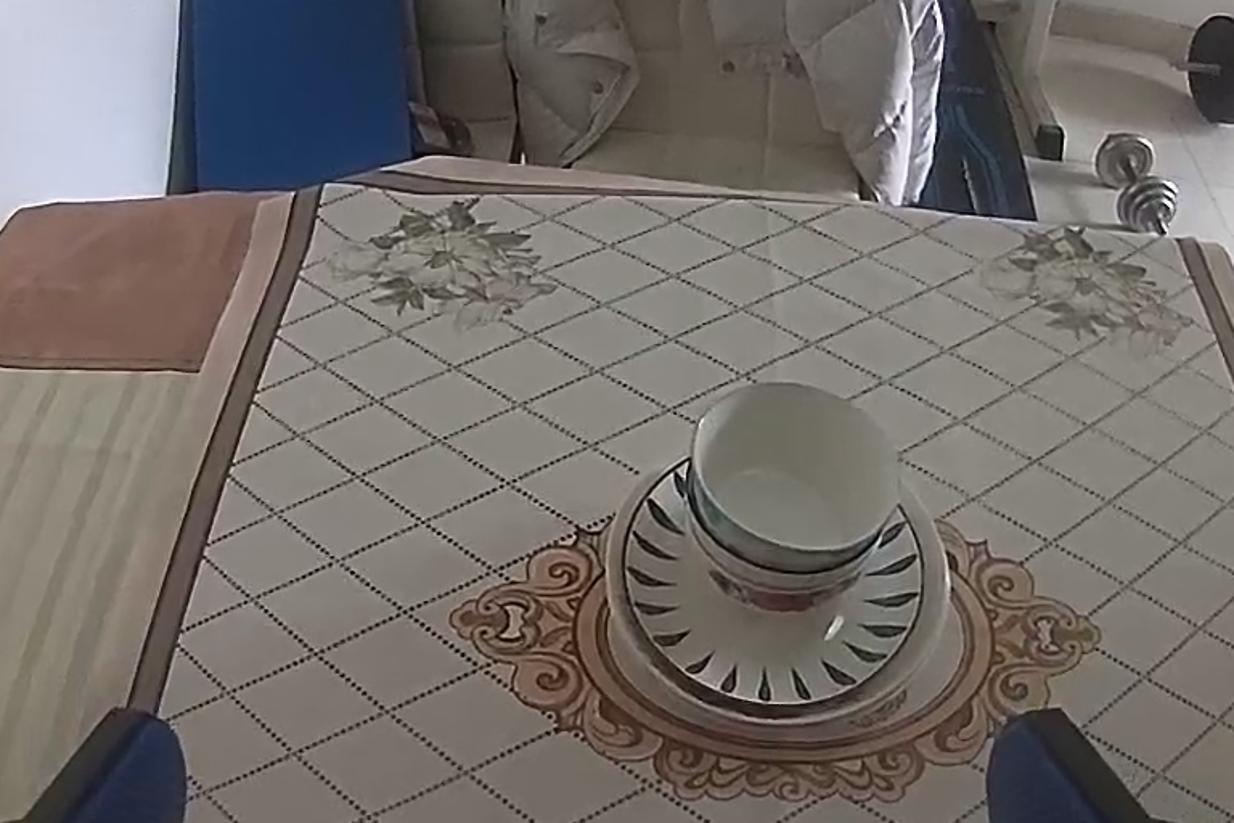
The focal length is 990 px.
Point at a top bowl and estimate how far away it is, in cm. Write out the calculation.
Location: (792, 470)
Edge pixels: (689, 458), (899, 500)
Size in pixels = sqrt((899 - 689)^2 + (500 - 458)^2) = 214 px
Physical size: about 11.5 cm
Distance = focal length * physical size / size in pixels = 990 * 11.5 / 214 = 53.2 cm
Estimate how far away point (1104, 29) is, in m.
2.29
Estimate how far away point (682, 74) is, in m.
1.30
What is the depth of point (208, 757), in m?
0.56
